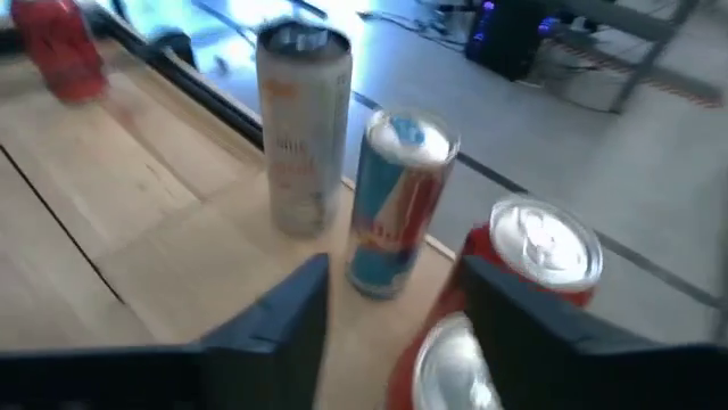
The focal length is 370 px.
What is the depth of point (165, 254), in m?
0.285
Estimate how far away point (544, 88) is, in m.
2.579
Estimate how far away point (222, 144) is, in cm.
45.0
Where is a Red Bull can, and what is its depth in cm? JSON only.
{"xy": [411, 146], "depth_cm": 19.4}
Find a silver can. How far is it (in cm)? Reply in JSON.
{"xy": [304, 51], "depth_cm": 20.3}
